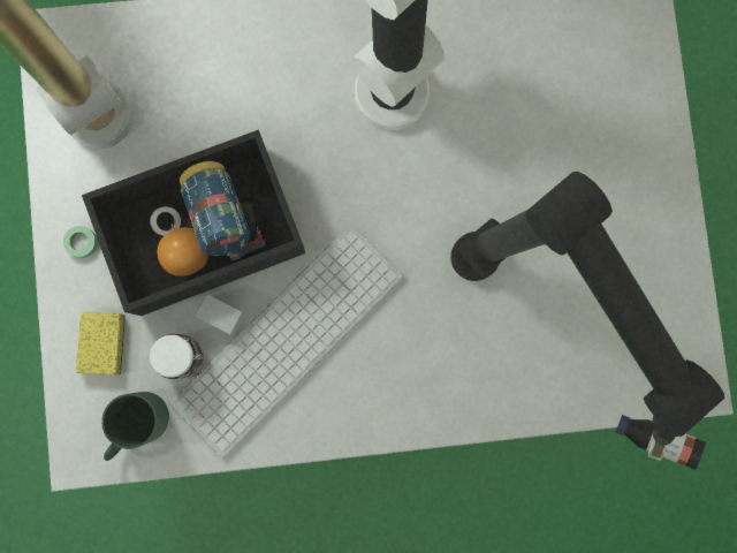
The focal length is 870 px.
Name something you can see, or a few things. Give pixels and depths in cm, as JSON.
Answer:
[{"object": "bottle", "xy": [676, 451], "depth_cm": 128.6}, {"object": "keyboard", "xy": [286, 340], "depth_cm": 147.3}, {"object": "block", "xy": [220, 315], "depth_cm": 143.4}]

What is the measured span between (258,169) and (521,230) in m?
0.60

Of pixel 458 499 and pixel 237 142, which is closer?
pixel 237 142

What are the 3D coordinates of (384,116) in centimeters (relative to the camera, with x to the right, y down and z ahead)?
(2.7, -27.5, 149.5)

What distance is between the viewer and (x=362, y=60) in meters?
1.31

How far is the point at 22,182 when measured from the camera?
2205 millimetres

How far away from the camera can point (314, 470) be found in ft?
7.09

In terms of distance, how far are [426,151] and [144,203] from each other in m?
0.50

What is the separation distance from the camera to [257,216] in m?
1.50

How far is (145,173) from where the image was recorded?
138.5 centimetres

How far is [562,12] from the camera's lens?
1.56 meters

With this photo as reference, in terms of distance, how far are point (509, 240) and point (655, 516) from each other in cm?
134.2

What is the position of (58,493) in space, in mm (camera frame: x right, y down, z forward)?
(-763, 534, 2134)

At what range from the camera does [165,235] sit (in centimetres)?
139.4

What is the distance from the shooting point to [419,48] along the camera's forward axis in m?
1.26

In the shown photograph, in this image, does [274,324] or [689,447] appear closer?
[689,447]

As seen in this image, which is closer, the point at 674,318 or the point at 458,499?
the point at 674,318

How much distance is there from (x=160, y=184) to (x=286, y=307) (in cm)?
29.4
